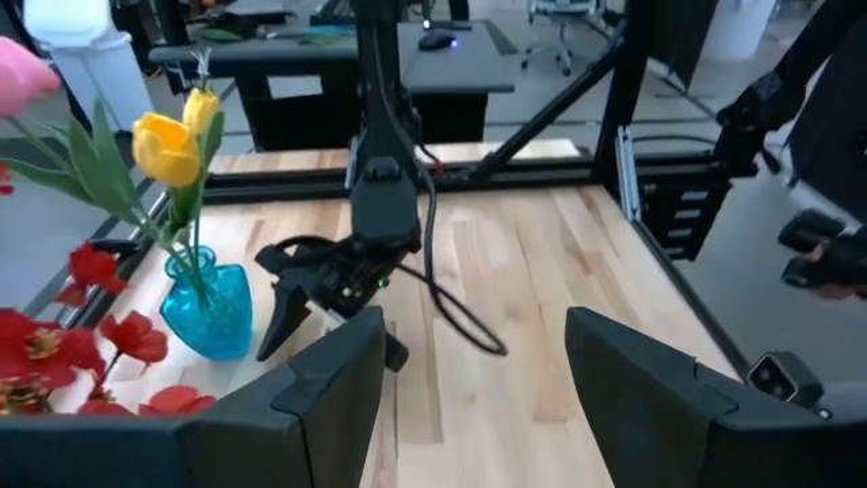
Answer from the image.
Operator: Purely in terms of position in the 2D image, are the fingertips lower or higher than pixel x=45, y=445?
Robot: Higher.
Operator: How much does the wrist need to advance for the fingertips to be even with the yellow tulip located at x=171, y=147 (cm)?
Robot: 17.2 cm.
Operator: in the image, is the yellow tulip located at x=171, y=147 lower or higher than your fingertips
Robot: Higher.
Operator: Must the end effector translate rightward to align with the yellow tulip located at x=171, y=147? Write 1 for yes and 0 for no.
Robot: 0
